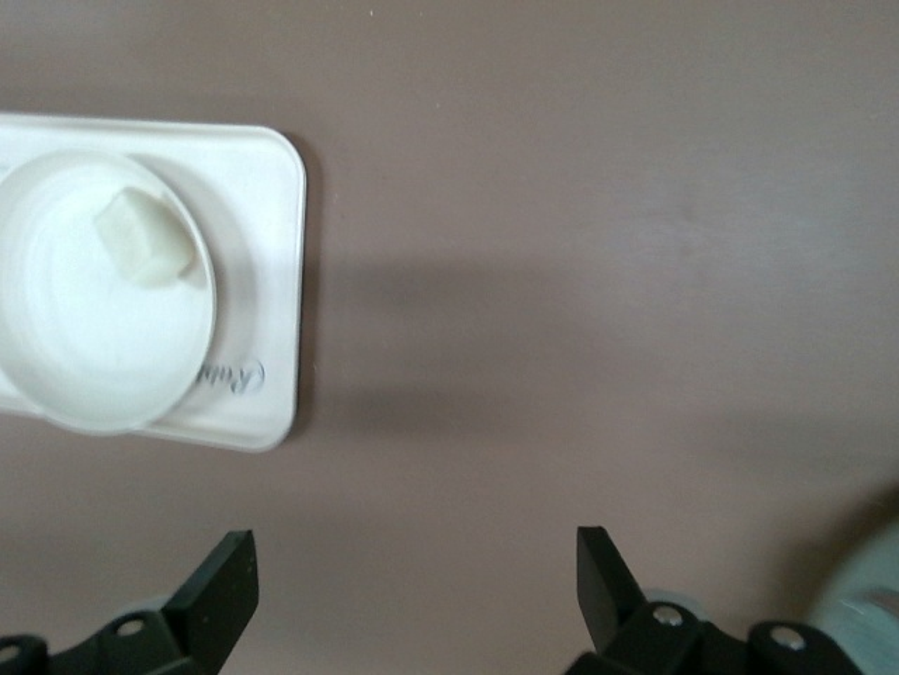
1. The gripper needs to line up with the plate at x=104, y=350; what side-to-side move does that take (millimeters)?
Left 250mm.
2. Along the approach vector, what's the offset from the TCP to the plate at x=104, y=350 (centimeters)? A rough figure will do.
25cm.
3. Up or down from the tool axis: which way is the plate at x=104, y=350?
Up.
